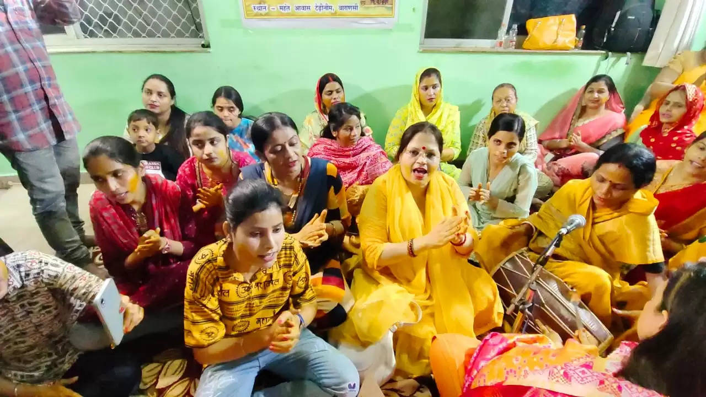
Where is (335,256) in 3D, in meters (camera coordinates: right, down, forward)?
(-0.09, 0.30, 1.88)

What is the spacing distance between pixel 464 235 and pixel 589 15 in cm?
316

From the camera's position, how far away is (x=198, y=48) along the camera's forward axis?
112 inches

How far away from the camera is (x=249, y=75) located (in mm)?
3016

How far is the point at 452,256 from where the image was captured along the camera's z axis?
1679 millimetres

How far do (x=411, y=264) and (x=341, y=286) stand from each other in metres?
0.35

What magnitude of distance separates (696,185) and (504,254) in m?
1.07

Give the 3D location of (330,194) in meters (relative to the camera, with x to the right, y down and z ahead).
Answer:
(-0.12, -0.02, 1.83)

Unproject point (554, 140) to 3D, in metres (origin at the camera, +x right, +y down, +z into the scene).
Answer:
(1.88, -0.54, 3.31)

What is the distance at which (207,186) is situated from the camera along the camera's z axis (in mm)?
1927

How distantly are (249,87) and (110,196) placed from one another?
1.86 metres

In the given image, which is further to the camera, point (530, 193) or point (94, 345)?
point (530, 193)

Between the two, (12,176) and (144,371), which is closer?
(144,371)

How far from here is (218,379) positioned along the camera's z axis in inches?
51.0

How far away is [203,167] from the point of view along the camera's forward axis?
1.93 metres

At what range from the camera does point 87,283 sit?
115 cm

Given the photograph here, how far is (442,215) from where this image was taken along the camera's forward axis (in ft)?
5.49

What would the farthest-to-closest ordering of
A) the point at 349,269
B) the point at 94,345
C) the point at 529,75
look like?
the point at 529,75
the point at 349,269
the point at 94,345

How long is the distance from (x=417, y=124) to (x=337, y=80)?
1475 millimetres

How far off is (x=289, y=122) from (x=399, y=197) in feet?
2.02

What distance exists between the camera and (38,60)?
1.69 m

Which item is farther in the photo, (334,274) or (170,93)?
(170,93)

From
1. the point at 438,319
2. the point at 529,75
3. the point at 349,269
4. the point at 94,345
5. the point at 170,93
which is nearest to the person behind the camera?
the point at 94,345
